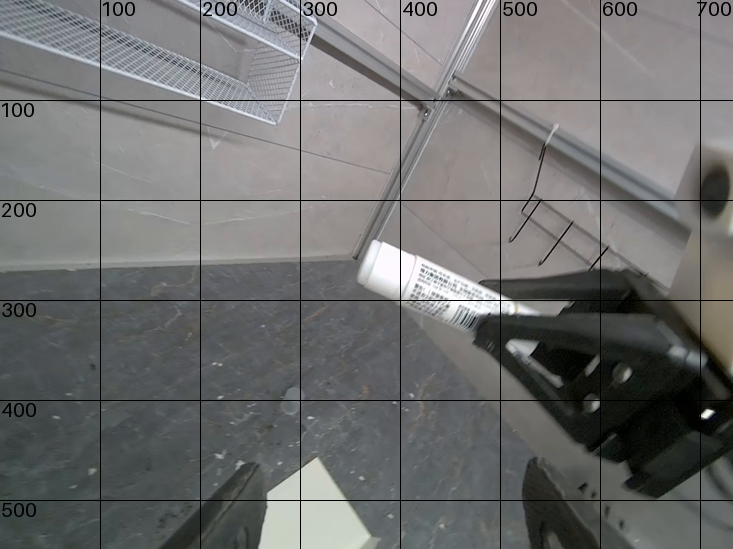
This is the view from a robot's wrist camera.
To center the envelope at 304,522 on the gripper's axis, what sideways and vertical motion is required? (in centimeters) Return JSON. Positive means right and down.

{"right_cm": -10.1, "down_cm": 30.5}

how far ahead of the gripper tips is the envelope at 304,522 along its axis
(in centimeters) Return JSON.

{"estimate_cm": 17.3}

